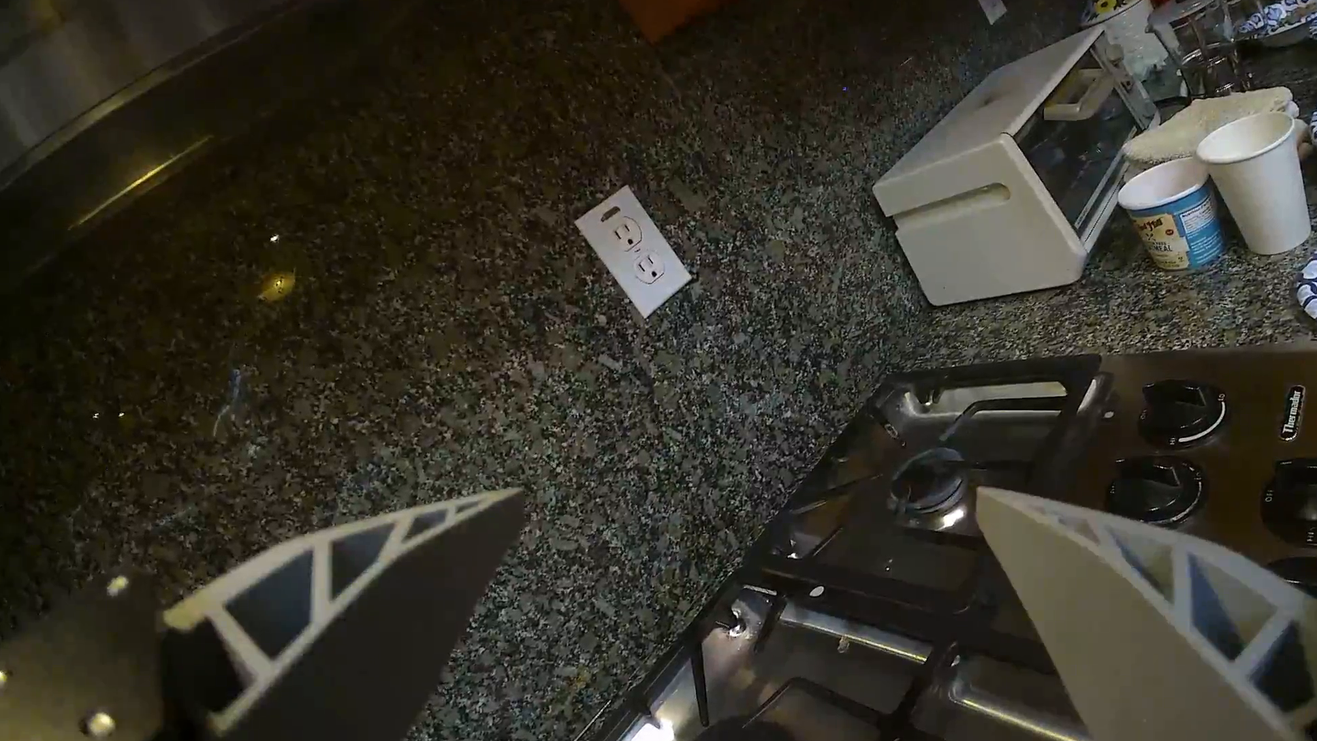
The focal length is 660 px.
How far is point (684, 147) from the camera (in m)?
0.68
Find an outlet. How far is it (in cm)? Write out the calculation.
Pixel: (618, 225)
Edges: (600, 204), (668, 297)
Span in pixels = sqrt((668 - 600)^2 + (297 - 204)^2) = 115 px
Real span ≈ 11.1 cm
Distance from the camera = focal length * real span / span in pixels = 660 * 11.1 / 115 = 63.7 cm
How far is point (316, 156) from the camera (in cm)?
48.6
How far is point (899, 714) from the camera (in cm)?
38.6
